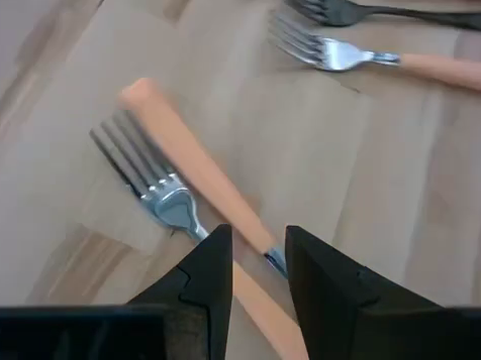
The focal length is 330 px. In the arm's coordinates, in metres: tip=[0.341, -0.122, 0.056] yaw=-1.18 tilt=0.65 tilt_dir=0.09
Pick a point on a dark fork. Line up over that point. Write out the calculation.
Dark fork: at (329, 15)
Where the gripper would land: (223, 250)
Offset right in the picture: about 0.071 m
Offset up in the picture: about 0.155 m
Picture right, in the arm's axes = (cos(yaw), sin(yaw)) = (cos(-1.18), sin(-1.18)) = (0.381, -0.925)
Picture up, in the arm's axes = (-sin(yaw), cos(yaw)) = (0.925, 0.381)
Move = offset right * picture right + offset up * picture up = 0.071 * (0.381, -0.925) + 0.155 * (0.925, 0.381) = (0.170, -0.007) m
Target = tip + move = (0.341, -0.122) + (0.170, -0.007) = (0.511, -0.129) m
Length of the move = sqrt(0.170^2 + (-0.007)^2) = 0.170 m
Already lined up (within 0.02 m)? 0.170 >= 0.02, so no
